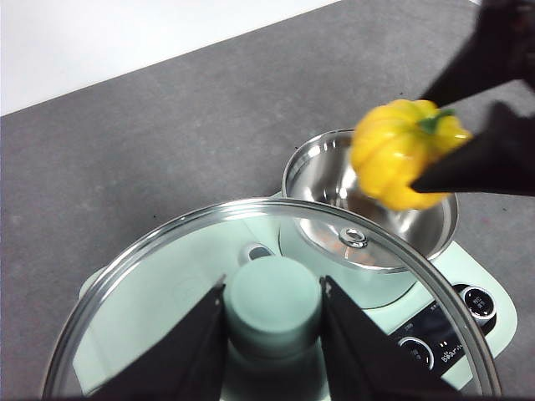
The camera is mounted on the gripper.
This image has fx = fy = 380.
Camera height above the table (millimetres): 408
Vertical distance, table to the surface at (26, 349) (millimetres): 0
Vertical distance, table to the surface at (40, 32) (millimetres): 105
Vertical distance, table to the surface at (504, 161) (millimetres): 283
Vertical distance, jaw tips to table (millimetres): 290
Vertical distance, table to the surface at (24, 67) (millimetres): 63
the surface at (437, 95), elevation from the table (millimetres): 251
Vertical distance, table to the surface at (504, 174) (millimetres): 277
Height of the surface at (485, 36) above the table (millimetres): 293
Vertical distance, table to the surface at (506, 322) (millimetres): 56
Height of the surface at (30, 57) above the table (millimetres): 75
